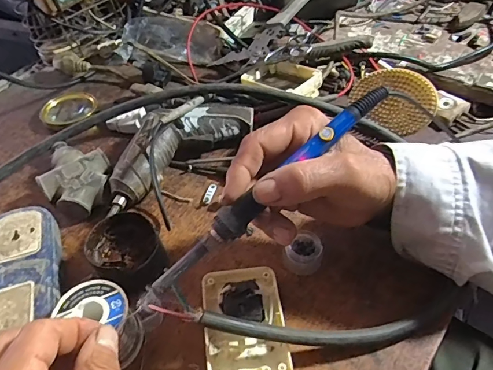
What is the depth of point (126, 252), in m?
0.315
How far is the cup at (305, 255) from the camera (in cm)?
33.7
